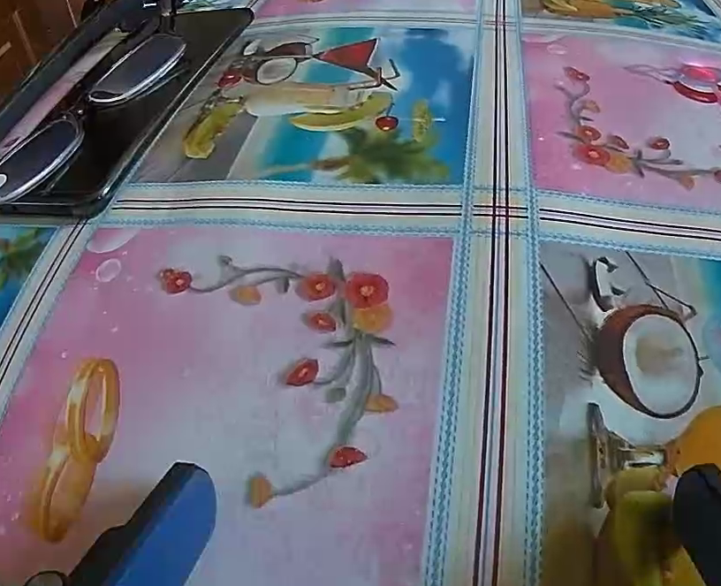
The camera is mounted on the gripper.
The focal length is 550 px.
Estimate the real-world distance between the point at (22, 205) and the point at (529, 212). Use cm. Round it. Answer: I get 20 cm.
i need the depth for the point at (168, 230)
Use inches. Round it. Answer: Approximately 7 in.
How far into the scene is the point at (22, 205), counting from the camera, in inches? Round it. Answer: Depth: 8 in.
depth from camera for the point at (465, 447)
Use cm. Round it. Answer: Depth: 12 cm.
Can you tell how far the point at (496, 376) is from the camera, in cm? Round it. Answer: Roughly 13 cm from the viewpoint.
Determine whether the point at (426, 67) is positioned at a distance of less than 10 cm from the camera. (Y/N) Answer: N.
